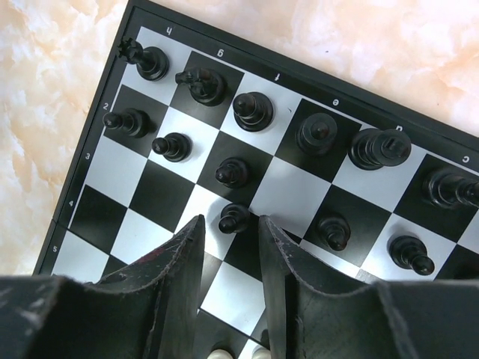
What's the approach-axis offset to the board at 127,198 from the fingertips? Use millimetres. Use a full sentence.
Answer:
The axial distance from the jaws to the board at 127,198 is 21 mm.
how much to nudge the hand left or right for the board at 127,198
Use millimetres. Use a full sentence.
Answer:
To be in line with the board at 127,198, the fingertips should slide 61 mm left.
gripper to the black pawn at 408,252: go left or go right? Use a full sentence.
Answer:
To center on the black pawn at 408,252, the arm must translate right.
